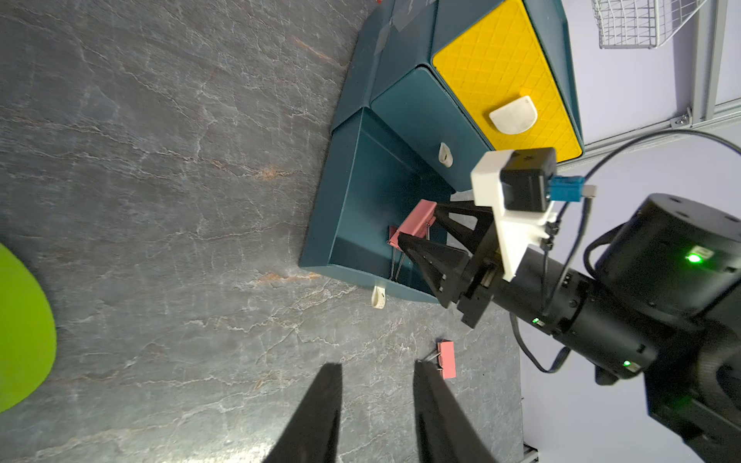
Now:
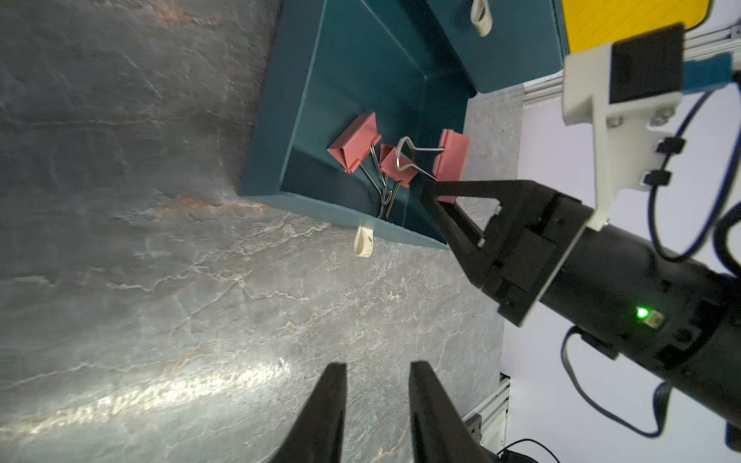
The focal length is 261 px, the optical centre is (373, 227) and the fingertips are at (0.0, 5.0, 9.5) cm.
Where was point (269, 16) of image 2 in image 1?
[318, 162]
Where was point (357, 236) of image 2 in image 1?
[373, 293]
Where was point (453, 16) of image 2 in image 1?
[429, 155]
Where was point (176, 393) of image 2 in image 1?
[254, 406]
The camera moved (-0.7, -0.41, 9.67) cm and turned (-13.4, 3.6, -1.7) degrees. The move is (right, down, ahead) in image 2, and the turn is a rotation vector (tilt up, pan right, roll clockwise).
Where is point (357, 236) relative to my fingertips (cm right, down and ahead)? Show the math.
Match in image 1: (373, 293)
Lens distortion: small
Corrected for the turn = (373, 293) rotated by (13.4, -3.6, 1.7) degrees = (356, 230)
Shift in y = 230 − 236 = -6 px, too small to triangulate
Depth by eye ≈ 21.2 cm
Right of the camera = (x − centre x) × depth ÷ focal length = (357 − 373) × 21.2 ÷ 261 = -1.3 cm
Down from the camera = (y − centre y) × depth ÷ focal length = (236 − 227) × 21.2 ÷ 261 = 0.7 cm
Offset = (right, down, depth) − fingertips = (-1.3, 0.7, 21.2) − (0.0, 5.0, 9.5) = (-1.3, -4.3, 11.7) cm
If I closed now, would that point be between the fingertips? no
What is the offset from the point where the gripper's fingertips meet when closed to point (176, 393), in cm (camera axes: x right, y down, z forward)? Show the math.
Match in image 1: (254, 406)
Lens distortion: small
Corrected for the turn = (254, 406) rotated by (13.4, -3.6, 1.7) degrees = (245, 328)
Shift in x = 245 − 176 = 69 px
Pixels from centre = 245 − 373 = -128 px
Depth = (focal length × move right − pixels from centre × move ahead) ÷ shift = (261 × (-0.7) − (-128) × 9.67) ÷ 69 = (-182.7 − (-1237.76)) ÷ 69 = 1055.06 ÷ 69 = 15.3 cm
Right of the camera ≈ -11.6 cm
Down from the camera ≈ 9.1 cm
Offset = (right, down, depth) − fingertips = (-11.6, 9.1, 15.3) − (0.0, 5.0, 9.5) = (-11.6, 4.1, 5.8) cm
If I closed now, would that point be between the fingertips? no
